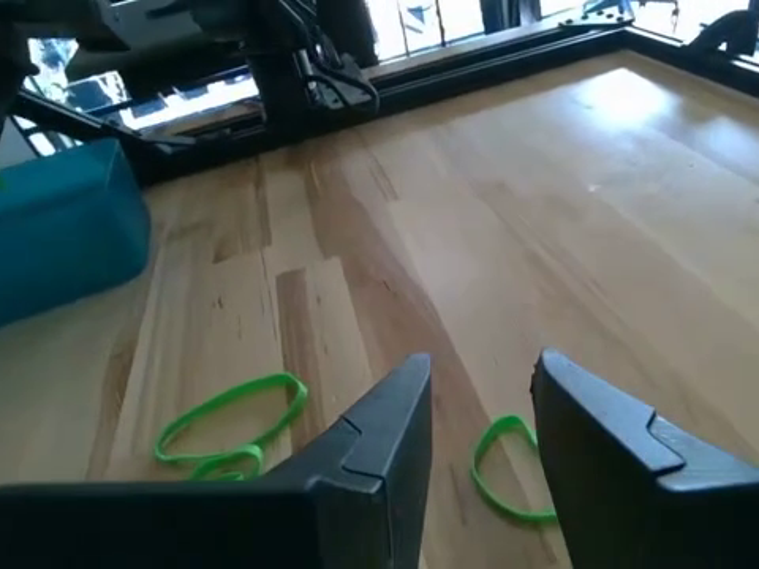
How far to the left or right of where the gripper is pointing is the teal basket at 38,242 (inches)? A rough figure will do. Use signs: + is right.
-11
if the hand moves 6 inches straight ahead, does it still fall short of the teal basket at 38,242
Reply YES or NO.
YES.
